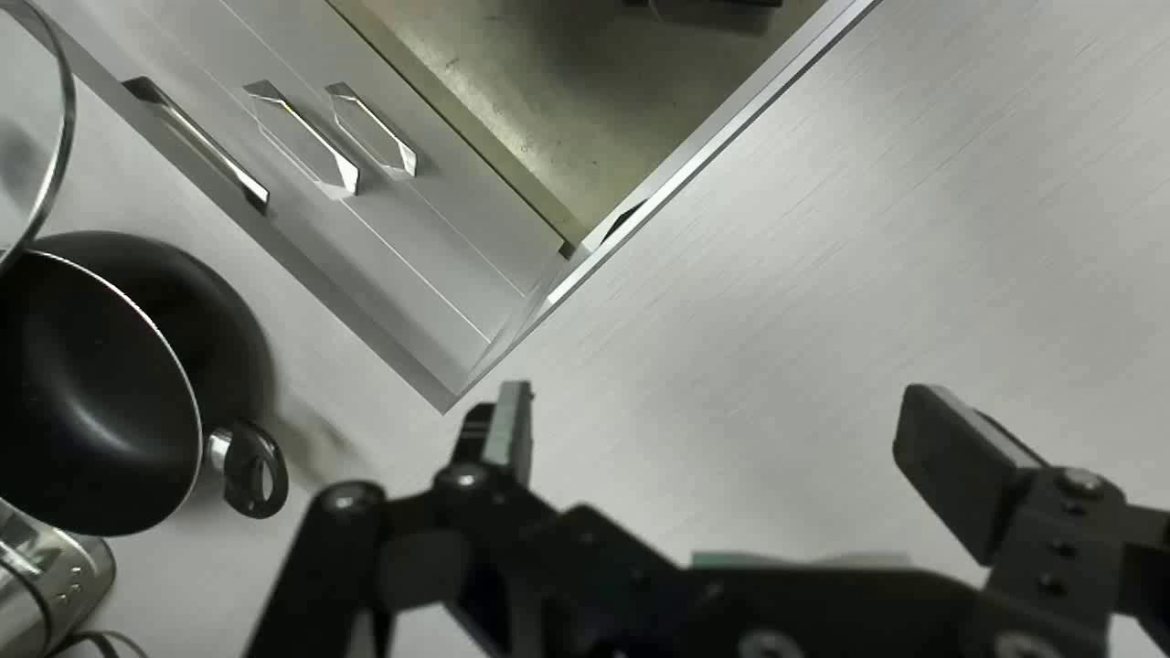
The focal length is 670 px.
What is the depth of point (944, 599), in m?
0.091
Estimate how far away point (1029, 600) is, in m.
0.083
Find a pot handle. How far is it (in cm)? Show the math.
Pixel: (253, 455)
Endpoints: (255, 424), (255, 517)
Size in the image = 517 − 424 = 93 px
True size ≈ 7.6 cm
Distance from the camera = focal length × true size ÷ size in the image = 670 × 7.6 ÷ 93 = 54.8 cm
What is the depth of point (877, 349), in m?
0.532
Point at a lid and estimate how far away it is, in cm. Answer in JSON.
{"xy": [38, 99], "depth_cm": 54.3}
